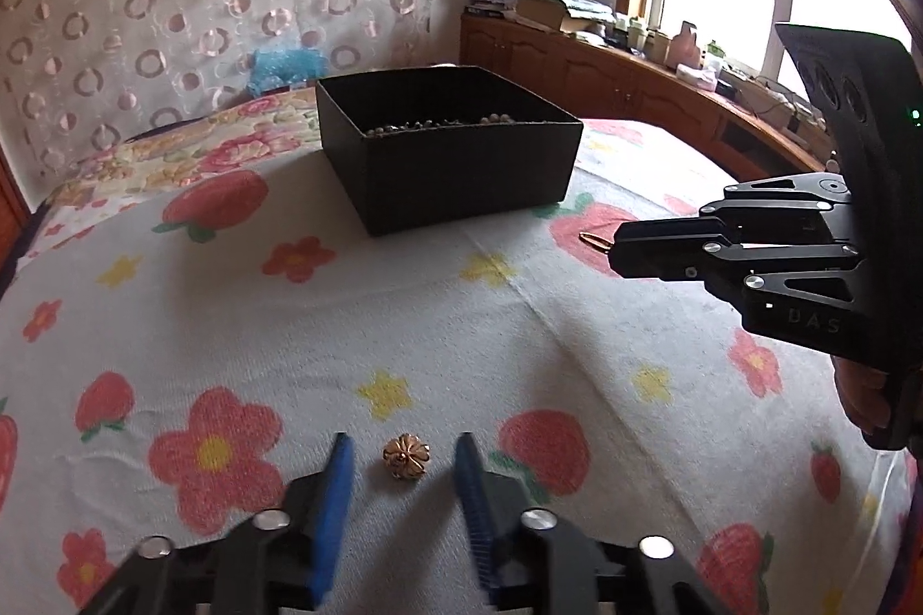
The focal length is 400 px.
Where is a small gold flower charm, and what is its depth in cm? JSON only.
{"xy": [407, 453], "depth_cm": 12.3}
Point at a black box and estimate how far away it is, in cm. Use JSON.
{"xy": [404, 179], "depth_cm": 17.5}
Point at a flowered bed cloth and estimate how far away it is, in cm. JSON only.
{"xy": [170, 365], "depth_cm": 15.0}
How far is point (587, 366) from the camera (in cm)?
15.0
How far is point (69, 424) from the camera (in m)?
0.130
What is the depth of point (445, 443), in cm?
13.2
